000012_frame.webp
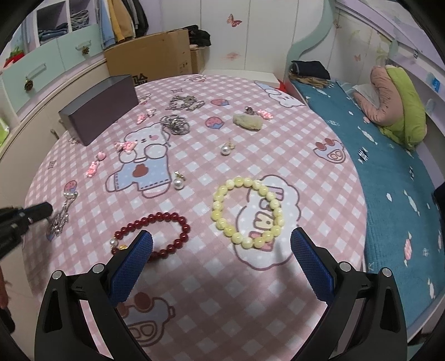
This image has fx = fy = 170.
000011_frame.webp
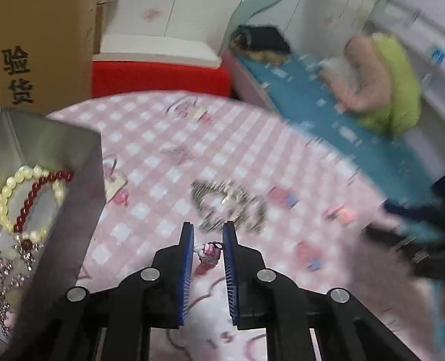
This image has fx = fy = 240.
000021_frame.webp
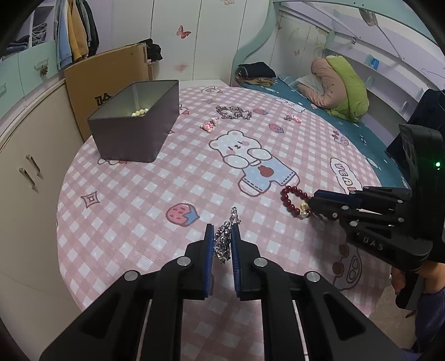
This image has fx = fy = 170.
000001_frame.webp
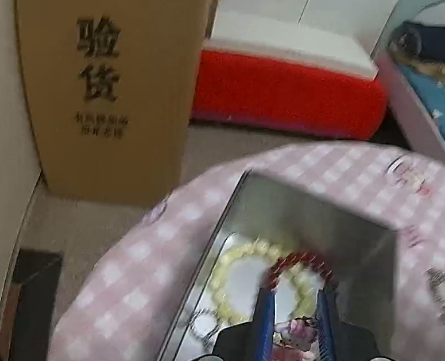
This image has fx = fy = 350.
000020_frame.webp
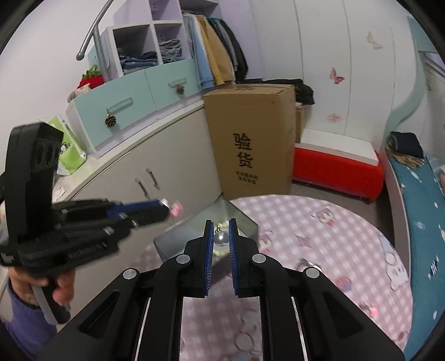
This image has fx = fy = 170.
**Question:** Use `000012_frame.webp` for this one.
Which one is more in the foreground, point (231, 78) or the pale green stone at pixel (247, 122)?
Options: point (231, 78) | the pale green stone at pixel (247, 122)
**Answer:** the pale green stone at pixel (247, 122)

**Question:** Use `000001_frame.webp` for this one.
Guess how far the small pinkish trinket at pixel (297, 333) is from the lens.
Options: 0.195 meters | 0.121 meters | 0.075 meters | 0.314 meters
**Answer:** 0.121 meters

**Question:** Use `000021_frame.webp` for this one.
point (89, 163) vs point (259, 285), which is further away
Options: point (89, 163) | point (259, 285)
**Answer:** point (89, 163)

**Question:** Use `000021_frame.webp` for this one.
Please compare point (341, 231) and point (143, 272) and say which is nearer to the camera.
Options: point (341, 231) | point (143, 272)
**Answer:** point (143, 272)

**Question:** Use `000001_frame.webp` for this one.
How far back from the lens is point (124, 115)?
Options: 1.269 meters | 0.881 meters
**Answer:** 0.881 meters

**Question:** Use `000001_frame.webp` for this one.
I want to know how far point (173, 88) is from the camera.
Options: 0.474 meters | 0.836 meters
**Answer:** 0.836 meters

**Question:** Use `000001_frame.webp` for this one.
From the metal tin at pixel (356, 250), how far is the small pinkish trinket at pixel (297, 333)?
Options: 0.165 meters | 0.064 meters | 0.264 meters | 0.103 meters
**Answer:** 0.103 meters

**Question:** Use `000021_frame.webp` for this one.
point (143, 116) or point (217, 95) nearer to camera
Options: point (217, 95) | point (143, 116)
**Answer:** point (143, 116)

